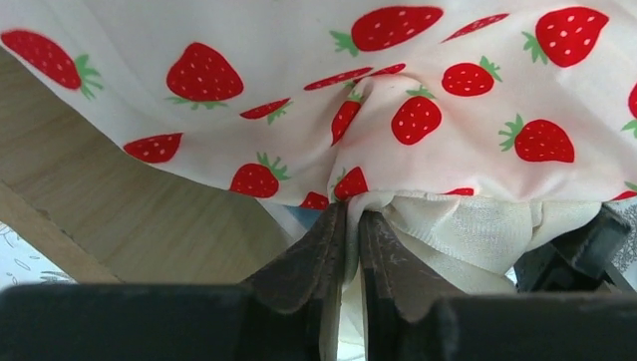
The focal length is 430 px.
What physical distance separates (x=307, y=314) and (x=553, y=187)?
92 millimetres

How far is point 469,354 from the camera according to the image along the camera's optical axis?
31mm

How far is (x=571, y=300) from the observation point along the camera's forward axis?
0.104 ft

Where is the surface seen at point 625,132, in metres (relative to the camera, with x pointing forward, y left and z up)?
(0.113, -0.087, 0.014)

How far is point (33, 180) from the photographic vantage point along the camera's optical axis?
13.2 centimetres

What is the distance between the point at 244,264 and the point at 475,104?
10.9 cm

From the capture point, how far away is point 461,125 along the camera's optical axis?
119mm

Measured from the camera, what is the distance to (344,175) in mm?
125

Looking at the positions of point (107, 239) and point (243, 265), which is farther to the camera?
point (243, 265)

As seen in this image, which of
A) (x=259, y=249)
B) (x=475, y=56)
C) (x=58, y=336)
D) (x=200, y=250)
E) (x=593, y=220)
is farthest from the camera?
(x=259, y=249)

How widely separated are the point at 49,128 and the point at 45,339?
5.25 inches

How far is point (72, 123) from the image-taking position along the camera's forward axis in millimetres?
153

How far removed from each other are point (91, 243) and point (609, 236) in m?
0.164

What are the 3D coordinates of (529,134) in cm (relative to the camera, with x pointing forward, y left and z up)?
(11.7, -6.1, 1.3)

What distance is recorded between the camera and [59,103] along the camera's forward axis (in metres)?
0.154

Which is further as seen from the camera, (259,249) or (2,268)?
(2,268)

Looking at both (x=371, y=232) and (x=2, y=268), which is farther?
(x=2, y=268)

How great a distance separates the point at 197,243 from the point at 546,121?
0.126m

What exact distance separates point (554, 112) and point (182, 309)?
113mm

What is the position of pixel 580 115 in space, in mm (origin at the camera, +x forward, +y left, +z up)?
(111, -73, 18)

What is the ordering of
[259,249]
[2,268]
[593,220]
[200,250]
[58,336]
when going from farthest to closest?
1. [2,268]
2. [259,249]
3. [200,250]
4. [593,220]
5. [58,336]

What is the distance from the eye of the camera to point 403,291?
0.077 metres

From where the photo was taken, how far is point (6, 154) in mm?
130
